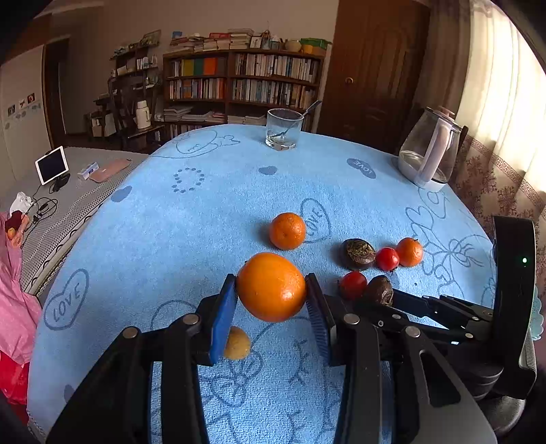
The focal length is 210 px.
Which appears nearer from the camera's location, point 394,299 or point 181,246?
point 394,299

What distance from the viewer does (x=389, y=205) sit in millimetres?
316

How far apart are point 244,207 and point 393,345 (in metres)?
0.23

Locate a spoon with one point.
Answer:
(312, 107)

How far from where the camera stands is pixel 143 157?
41.53 inches

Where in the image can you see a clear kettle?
[427,150]

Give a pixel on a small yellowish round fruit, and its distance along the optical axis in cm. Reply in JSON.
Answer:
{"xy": [236, 343], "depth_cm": 13.3}

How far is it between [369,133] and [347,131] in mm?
220

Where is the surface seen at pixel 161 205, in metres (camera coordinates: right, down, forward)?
(-0.142, -0.025, 0.245)

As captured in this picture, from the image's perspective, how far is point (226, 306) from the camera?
0.289ft

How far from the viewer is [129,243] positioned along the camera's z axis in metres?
0.20

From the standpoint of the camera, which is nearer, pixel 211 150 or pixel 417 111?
pixel 211 150

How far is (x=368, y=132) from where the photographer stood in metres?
1.73

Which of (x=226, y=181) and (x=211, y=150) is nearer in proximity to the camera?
(x=226, y=181)

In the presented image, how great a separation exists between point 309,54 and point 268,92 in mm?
526

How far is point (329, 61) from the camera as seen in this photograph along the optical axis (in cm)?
141.7

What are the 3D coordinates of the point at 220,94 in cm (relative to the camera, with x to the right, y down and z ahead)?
(-49.8, -128.0, 172.8)

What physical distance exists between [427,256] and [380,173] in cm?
22.7

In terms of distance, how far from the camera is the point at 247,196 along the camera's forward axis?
0.28 m

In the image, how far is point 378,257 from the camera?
0.22 m
